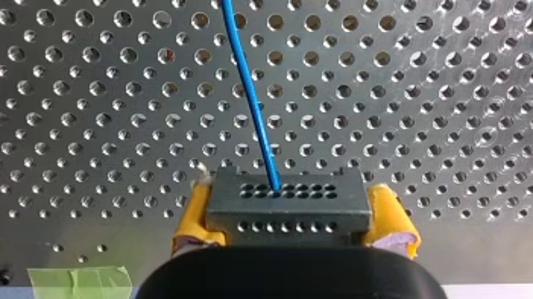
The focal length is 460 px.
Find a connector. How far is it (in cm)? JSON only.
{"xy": [287, 207], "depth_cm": 11.4}
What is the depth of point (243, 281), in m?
0.079
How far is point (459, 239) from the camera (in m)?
0.325
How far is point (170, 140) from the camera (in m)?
0.278
